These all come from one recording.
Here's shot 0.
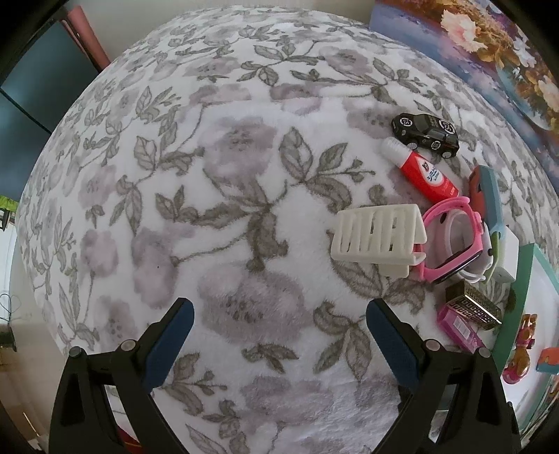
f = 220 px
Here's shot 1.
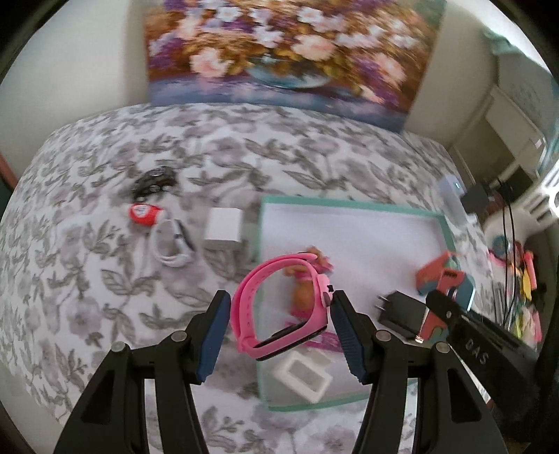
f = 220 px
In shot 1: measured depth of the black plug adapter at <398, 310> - 20.4 cm
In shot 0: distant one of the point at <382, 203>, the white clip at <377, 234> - The point at <382, 203>
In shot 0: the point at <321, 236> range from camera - 14.3 cm
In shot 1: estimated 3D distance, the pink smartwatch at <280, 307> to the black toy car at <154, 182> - 23.2 cm
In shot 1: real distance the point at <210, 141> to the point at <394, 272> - 34.6 cm
